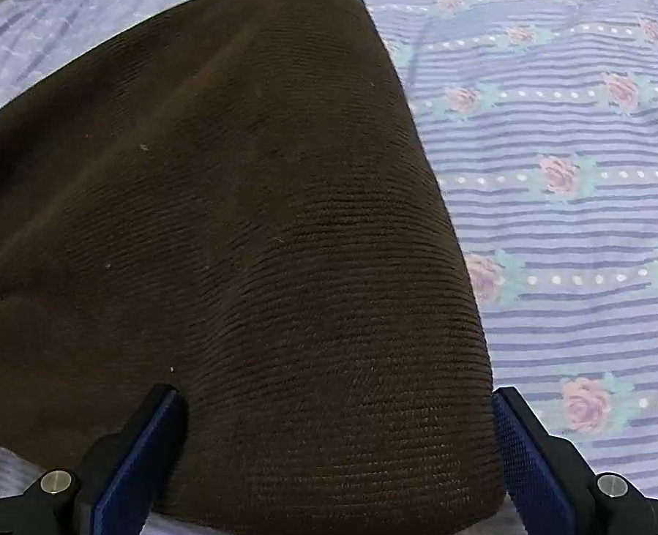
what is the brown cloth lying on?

The brown cloth is lying on a striped floral sheet.

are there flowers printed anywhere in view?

yes, pink roses

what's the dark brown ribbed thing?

a piece of fabric, maybe a garment

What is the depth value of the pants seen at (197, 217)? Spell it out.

twelve centimetres

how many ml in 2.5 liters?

2500 ml

